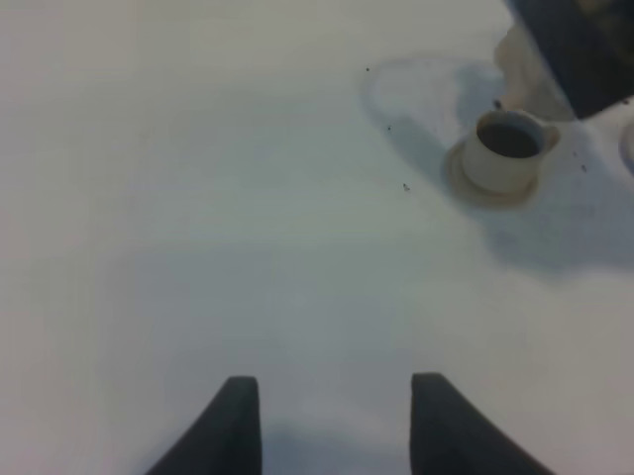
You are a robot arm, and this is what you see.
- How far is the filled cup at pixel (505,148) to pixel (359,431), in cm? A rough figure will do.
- Approximately 21 centimetres.
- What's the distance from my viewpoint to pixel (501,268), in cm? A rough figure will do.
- The camera is 39 centimetres from pixel (501,268).
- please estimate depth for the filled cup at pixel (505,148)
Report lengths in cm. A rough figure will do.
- Roughly 41 centimetres from the viewpoint.
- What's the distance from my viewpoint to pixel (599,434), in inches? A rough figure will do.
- Around 13 inches.
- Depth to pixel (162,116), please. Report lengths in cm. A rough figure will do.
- Its depth is about 46 centimetres.
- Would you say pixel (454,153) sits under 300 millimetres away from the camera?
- Nope.
